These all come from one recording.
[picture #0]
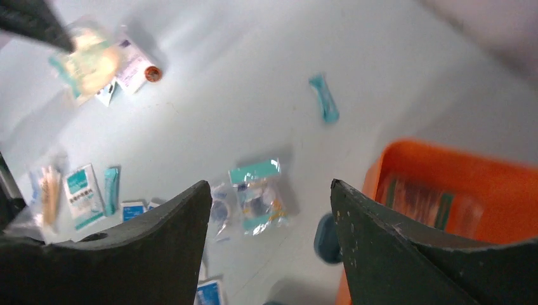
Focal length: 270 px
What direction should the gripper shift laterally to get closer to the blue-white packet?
left

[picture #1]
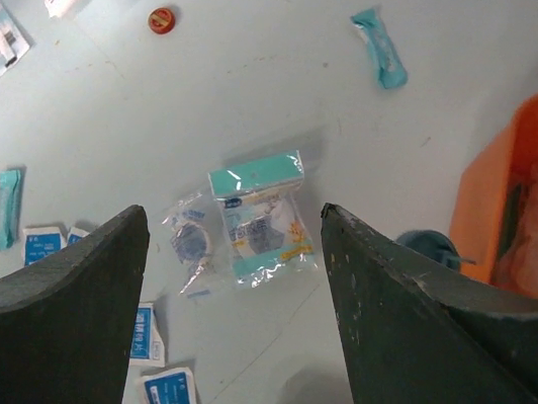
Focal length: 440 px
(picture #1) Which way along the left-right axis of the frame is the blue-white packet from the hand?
left

